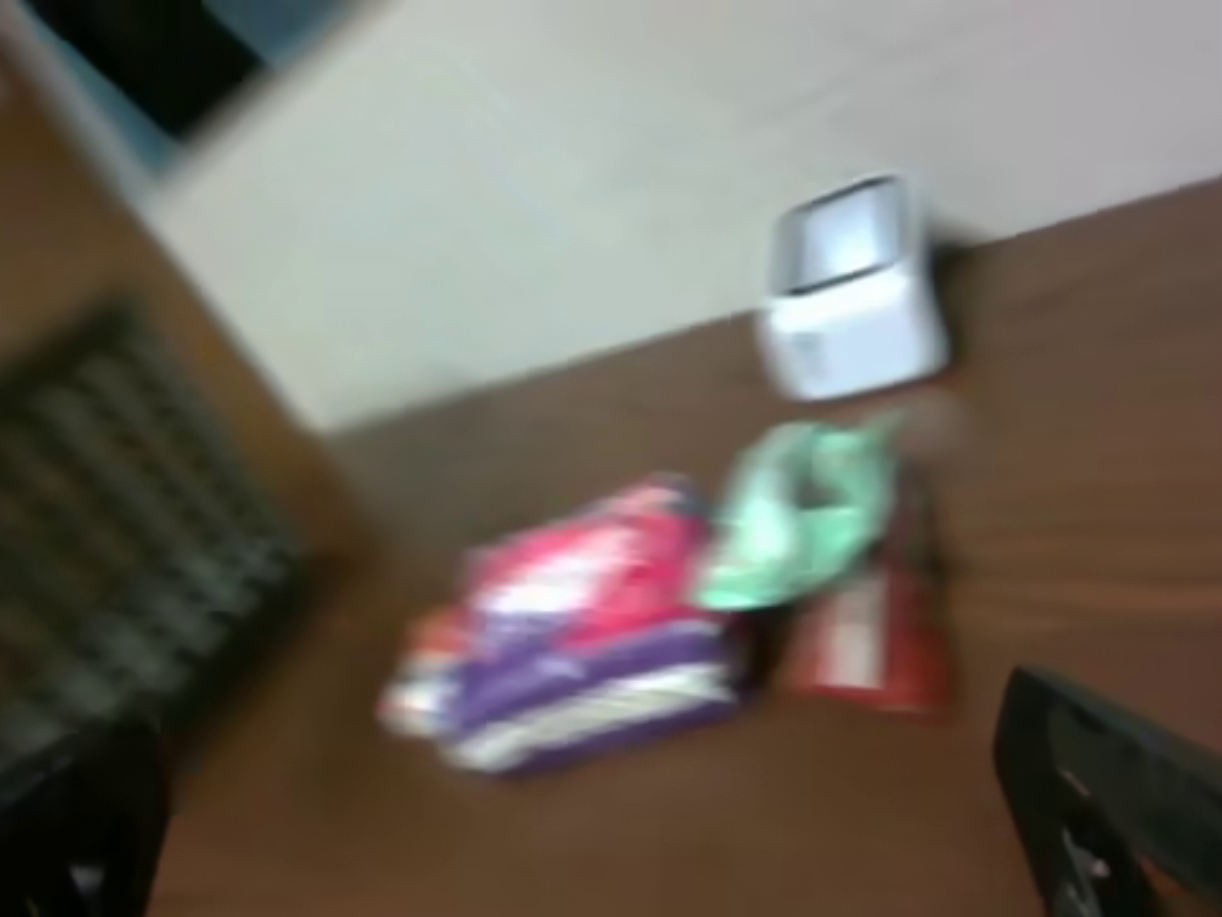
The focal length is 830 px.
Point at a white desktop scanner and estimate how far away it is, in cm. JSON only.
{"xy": [854, 334], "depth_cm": 46.5}
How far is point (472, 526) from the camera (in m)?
0.628
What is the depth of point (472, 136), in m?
0.708
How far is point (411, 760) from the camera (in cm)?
43.3
